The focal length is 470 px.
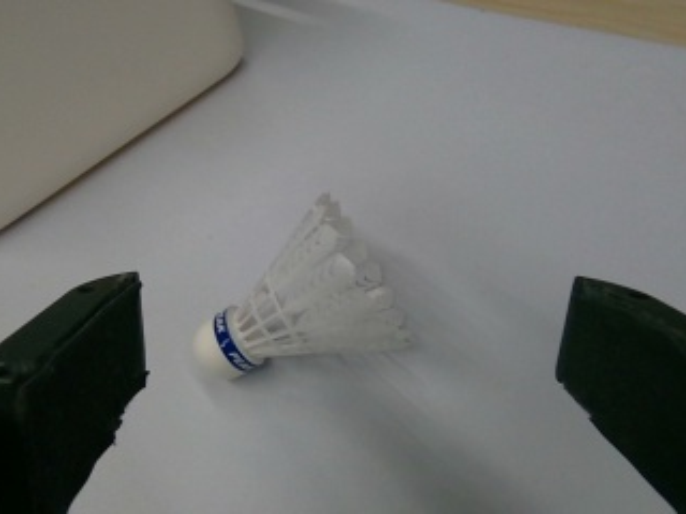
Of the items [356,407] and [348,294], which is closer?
[348,294]

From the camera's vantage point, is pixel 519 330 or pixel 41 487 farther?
pixel 519 330

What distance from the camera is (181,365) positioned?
7.67 inches

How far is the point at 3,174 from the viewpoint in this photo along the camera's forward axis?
249 millimetres

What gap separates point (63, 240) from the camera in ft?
0.85

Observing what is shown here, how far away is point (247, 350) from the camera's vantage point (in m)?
0.17

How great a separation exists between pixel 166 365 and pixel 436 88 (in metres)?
0.21

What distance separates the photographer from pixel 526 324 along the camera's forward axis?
178mm

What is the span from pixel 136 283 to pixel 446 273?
0.457ft

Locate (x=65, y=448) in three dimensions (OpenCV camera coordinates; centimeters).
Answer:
(-4.0, 2.8, 6.4)

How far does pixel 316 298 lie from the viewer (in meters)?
0.15

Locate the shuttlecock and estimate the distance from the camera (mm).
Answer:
(305,307), 153 mm

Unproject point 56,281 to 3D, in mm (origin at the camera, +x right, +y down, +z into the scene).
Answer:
(-156, 14, 241)

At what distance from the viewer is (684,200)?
19.8cm

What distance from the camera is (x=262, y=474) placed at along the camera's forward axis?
0.16 m

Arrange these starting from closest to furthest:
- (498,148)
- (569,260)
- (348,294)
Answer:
(348,294)
(569,260)
(498,148)

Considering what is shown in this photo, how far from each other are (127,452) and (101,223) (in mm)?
143

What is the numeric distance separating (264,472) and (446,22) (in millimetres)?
292
